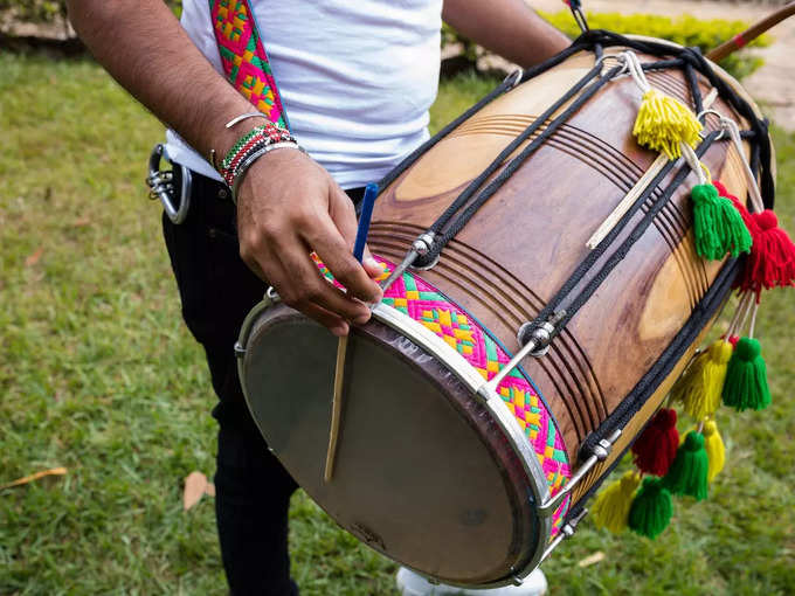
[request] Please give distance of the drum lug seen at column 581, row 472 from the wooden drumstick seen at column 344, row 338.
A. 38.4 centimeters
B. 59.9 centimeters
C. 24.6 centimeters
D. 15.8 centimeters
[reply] C
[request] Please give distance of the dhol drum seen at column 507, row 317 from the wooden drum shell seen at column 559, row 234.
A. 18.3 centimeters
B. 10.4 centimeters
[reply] B
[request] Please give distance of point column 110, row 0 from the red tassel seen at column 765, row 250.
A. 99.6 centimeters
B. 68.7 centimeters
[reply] B
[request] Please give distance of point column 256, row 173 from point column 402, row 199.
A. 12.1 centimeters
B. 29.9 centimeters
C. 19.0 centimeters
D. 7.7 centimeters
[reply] C
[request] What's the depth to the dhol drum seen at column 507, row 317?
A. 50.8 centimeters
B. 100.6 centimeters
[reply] B
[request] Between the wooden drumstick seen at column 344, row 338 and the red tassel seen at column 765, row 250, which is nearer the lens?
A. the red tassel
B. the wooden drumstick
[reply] B
